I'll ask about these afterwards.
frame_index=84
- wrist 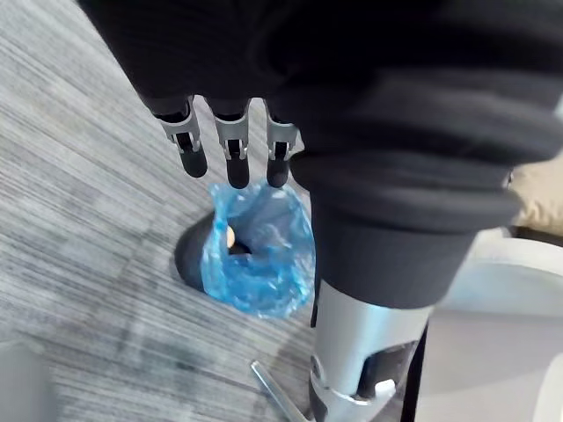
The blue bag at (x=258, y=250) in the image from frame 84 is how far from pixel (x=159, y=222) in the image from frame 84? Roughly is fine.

23 cm

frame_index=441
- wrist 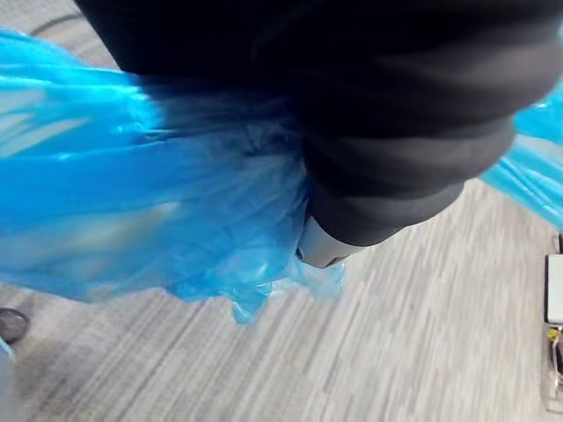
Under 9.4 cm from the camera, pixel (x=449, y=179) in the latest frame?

Yes

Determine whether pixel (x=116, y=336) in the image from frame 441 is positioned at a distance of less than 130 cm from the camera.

Yes

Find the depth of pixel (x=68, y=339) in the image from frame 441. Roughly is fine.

52 cm

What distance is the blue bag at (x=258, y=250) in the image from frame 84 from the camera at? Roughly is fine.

62 cm

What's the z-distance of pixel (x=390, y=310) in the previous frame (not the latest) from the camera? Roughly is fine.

7 cm

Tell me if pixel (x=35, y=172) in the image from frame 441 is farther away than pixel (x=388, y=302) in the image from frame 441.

No

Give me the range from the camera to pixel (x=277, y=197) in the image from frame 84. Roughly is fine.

53 cm

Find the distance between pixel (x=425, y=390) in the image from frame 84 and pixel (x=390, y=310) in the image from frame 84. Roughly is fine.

124 cm

